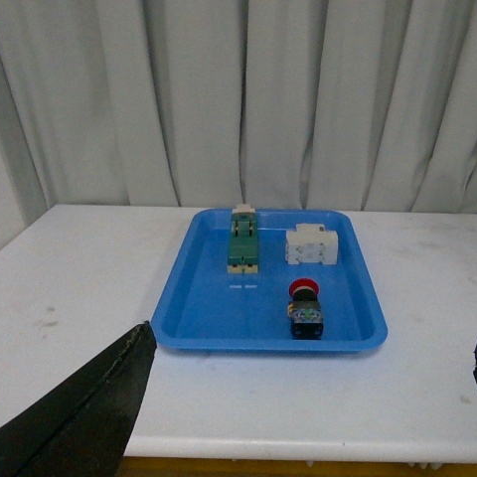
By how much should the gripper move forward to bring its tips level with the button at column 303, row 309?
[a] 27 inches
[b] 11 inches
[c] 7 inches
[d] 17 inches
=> [b] 11 inches
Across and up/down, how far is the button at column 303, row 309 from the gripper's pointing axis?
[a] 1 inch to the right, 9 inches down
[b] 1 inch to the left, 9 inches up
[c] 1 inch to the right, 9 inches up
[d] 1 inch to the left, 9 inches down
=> [a] 1 inch to the right, 9 inches down
